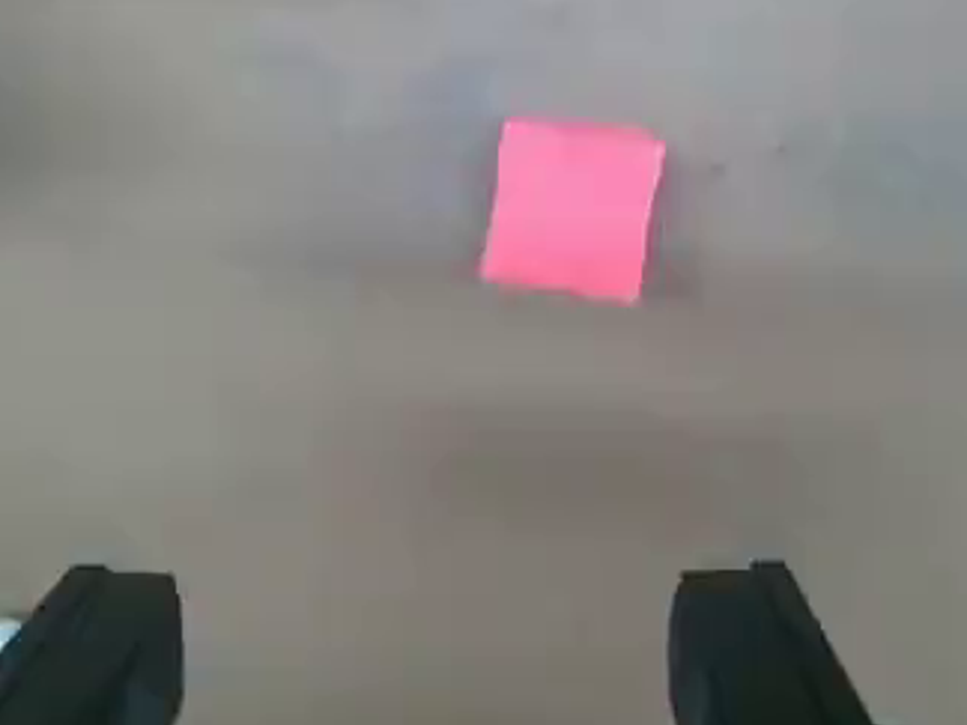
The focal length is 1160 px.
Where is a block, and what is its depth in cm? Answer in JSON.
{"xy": [574, 213], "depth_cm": 42.4}
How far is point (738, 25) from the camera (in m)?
0.533
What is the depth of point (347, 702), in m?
0.579
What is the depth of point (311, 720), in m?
0.581
